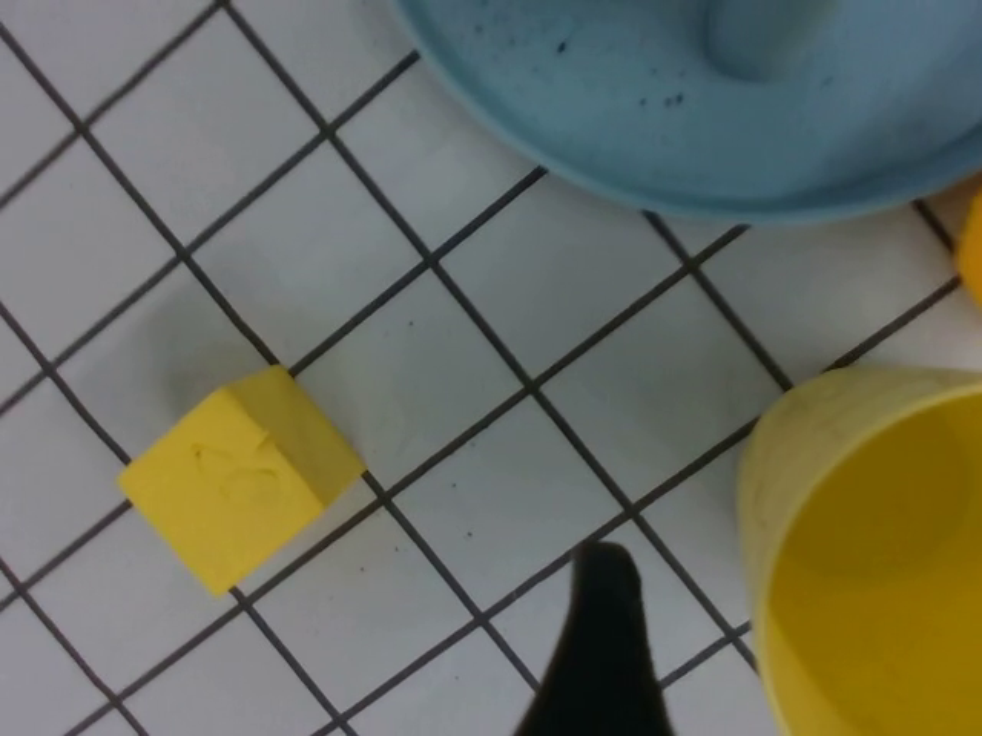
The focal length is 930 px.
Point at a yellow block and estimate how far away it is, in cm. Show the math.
Location: (253, 463)
Endpoints: (167, 538), (317, 409)
Span in pixels = sqrt((317 - 167)**2 + (538 - 409)**2) = 198 px
True span ~ 4.6 cm
Depth = focal length * true span / span in pixels = 930 * 4.6 / 198 = 21.6 cm
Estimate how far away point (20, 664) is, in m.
0.26
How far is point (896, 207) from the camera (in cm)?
21.8
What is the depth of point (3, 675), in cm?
25.8
